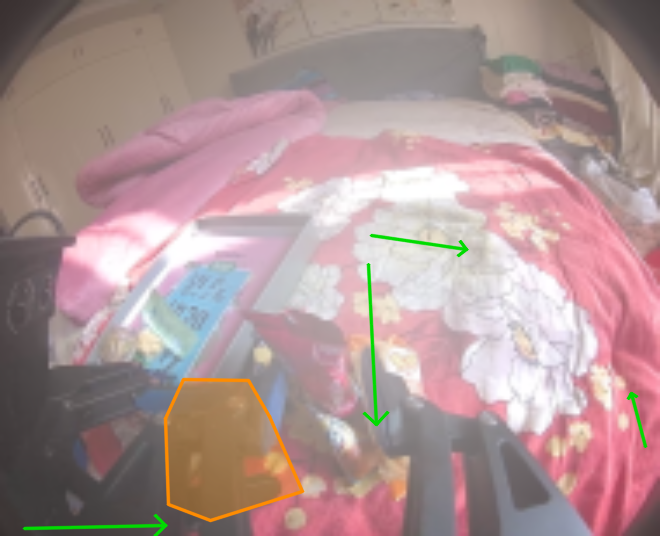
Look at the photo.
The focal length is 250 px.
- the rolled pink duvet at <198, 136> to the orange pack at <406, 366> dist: 84 cm
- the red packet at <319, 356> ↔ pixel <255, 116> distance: 88 cm
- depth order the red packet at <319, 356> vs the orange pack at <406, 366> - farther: the orange pack
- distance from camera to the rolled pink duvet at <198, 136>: 61 cm
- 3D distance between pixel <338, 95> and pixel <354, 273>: 195 cm
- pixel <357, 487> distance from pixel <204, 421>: 11 cm
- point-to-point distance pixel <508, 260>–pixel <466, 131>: 64 cm
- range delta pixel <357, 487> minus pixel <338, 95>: -141 cm
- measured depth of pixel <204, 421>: 6 cm
